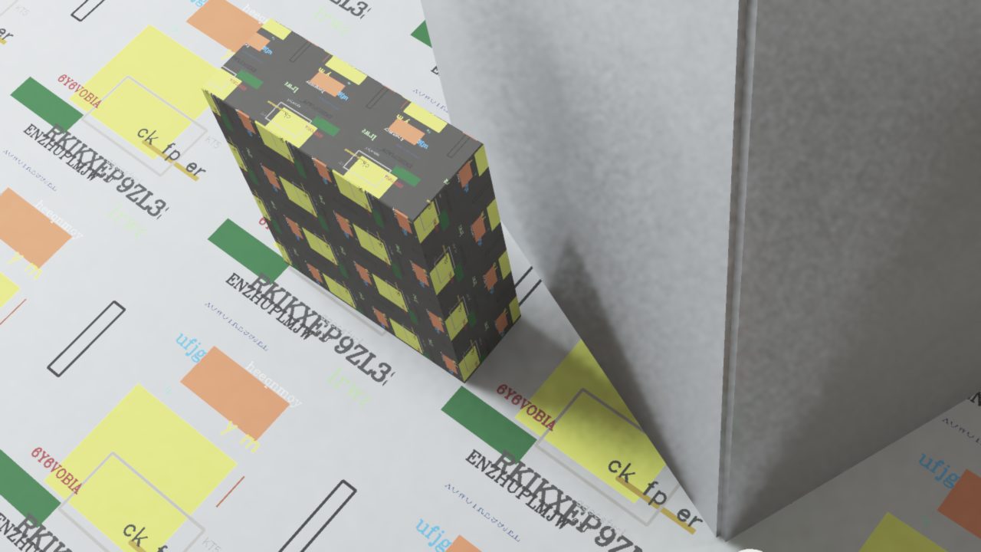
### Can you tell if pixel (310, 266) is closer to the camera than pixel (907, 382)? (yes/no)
no

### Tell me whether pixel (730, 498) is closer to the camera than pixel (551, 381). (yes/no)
yes

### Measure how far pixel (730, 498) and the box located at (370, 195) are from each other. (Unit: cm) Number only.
28.2

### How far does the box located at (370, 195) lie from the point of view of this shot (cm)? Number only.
85.0

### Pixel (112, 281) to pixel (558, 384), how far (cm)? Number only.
35.0

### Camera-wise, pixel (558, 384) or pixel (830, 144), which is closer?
pixel (830, 144)

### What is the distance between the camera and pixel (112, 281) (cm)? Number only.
110.3

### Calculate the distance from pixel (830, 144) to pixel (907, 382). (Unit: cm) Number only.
33.7

